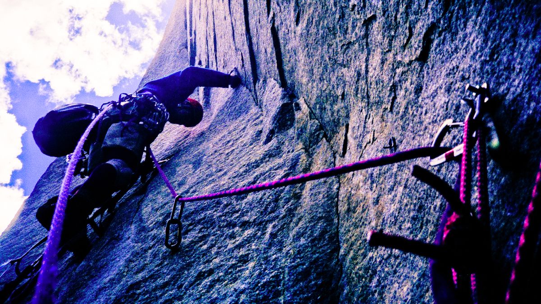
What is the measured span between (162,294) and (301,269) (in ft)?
3.17

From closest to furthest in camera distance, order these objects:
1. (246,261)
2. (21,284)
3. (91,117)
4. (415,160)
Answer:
(415,160)
(246,261)
(21,284)
(91,117)

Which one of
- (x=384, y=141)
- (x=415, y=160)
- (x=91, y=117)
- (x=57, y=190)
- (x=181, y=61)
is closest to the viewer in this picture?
(x=415, y=160)

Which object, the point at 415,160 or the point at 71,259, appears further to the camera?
the point at 71,259

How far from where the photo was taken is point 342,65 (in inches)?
60.5

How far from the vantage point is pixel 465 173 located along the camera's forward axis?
580mm

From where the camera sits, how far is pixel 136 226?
258cm

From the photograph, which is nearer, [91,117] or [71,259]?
[71,259]

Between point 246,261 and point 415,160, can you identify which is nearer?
point 415,160

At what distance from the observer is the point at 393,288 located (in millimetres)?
981

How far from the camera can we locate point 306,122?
216 cm

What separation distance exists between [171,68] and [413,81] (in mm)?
7770

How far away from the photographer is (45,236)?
10.9 ft

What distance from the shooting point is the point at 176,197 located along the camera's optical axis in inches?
72.9

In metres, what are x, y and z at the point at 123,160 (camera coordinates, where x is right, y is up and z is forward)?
(-1.61, -0.09, 2.96)

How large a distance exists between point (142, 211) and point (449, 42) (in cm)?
286

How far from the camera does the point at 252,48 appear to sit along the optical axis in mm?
3236

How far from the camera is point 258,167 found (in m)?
2.31

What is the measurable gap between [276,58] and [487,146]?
2.14 metres

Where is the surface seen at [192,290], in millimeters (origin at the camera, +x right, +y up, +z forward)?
(-469, -838, 1637)

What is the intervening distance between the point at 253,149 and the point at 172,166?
4.91ft

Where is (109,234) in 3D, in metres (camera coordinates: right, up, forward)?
(-1.64, -0.84, 2.76)

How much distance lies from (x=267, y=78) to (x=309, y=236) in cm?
198
